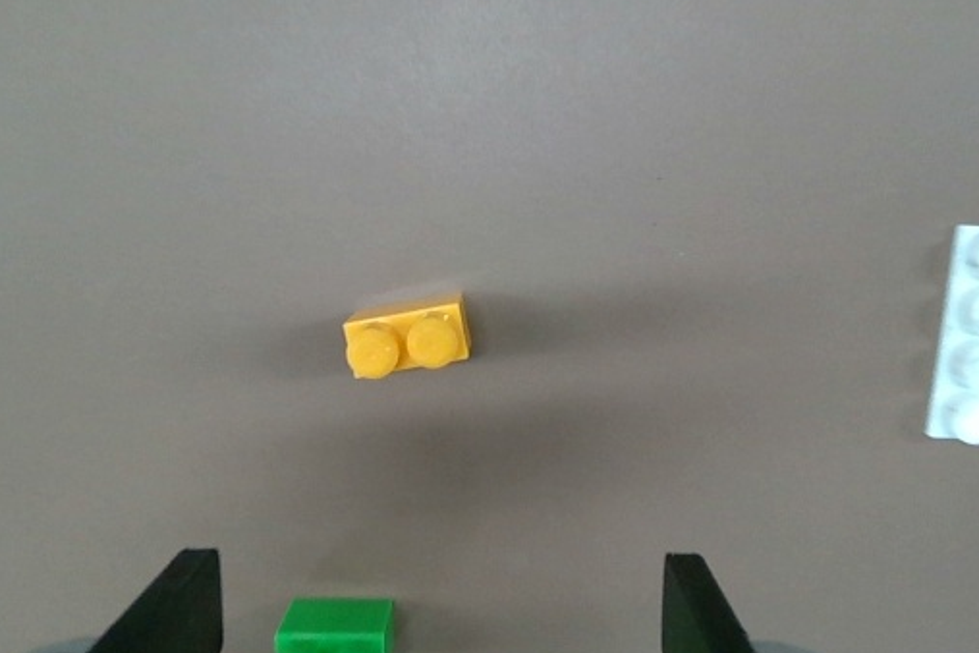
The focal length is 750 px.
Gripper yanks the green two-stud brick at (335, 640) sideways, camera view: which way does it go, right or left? right
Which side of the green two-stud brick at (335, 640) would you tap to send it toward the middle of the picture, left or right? left
